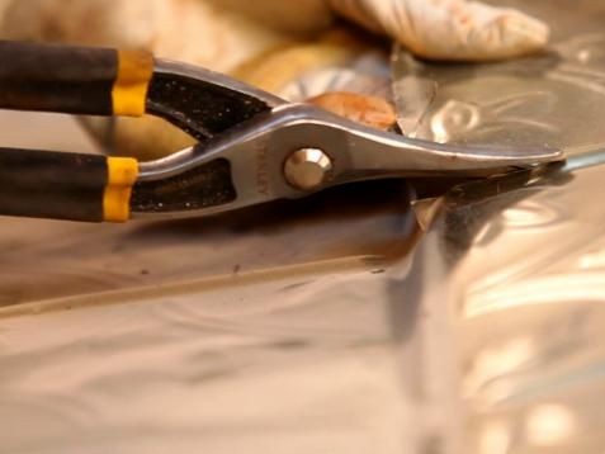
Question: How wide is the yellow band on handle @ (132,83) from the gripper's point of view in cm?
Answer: Around 1.2 cm across.

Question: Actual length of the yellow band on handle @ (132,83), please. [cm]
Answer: Around 2.2 cm, longest side.

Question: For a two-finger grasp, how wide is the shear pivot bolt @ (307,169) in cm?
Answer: That'd be about 1.6 cm.

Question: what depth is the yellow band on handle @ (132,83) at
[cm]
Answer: The camera is 49.2 cm from the yellow band on handle @ (132,83).

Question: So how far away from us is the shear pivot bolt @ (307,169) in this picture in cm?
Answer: Looks like 50.4 cm.

